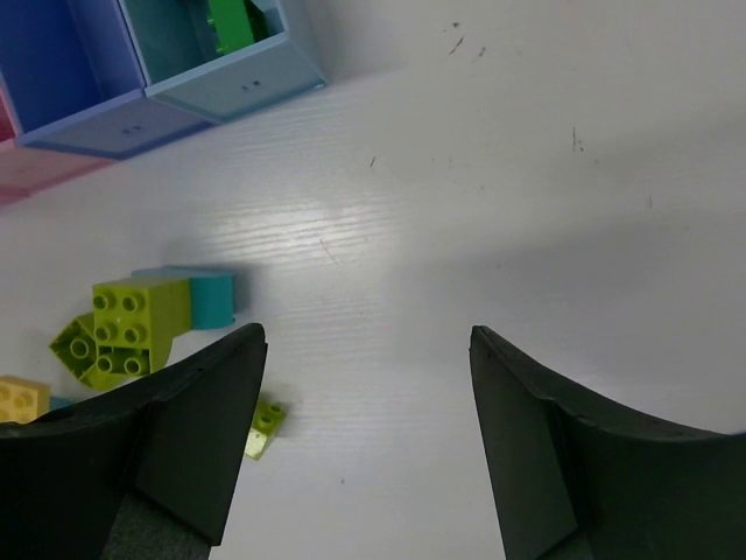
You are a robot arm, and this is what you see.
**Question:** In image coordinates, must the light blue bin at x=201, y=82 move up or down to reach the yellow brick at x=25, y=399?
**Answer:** down

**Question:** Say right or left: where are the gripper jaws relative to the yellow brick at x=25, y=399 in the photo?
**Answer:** right

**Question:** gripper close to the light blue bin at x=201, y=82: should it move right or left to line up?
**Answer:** left

